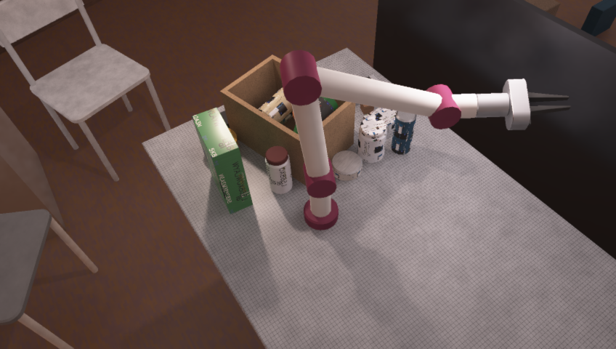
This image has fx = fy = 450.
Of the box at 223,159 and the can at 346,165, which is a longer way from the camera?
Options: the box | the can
the can
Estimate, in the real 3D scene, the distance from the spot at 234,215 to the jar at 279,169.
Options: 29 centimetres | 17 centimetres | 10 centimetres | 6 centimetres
17 centimetres
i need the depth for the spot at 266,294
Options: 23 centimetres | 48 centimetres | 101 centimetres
101 centimetres
